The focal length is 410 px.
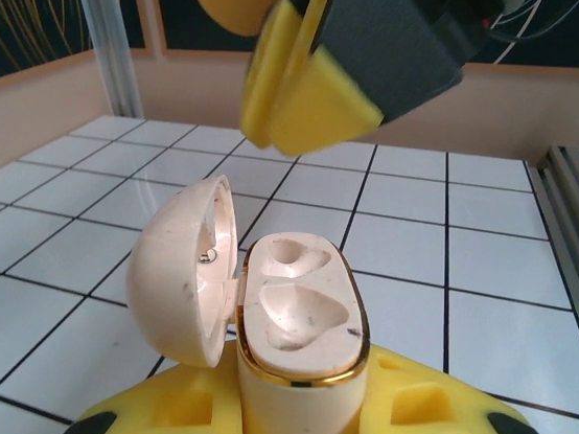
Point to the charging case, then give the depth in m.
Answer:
[300, 320], 0.075 m

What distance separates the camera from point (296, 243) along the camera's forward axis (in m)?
0.096

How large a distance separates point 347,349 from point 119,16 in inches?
31.32

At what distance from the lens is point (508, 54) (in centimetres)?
56.4

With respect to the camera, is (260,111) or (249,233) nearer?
(260,111)

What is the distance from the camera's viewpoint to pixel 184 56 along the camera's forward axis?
71.3cm

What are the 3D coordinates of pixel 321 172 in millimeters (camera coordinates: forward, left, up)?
(549, -42, 60)

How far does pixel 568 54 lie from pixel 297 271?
62.5 centimetres

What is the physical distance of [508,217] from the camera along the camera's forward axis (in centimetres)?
45.2

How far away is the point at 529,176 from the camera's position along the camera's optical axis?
528 mm

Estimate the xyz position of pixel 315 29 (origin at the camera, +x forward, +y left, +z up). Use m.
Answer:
(0.136, -0.008, 0.062)

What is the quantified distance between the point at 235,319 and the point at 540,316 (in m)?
0.340

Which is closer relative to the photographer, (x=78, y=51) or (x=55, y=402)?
(x=55, y=402)

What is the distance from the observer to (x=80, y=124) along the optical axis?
2.333 feet

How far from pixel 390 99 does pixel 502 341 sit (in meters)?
0.253

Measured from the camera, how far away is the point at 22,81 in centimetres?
59.5

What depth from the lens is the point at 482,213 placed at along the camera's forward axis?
45.9 cm

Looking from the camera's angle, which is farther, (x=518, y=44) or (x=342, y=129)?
(x=518, y=44)
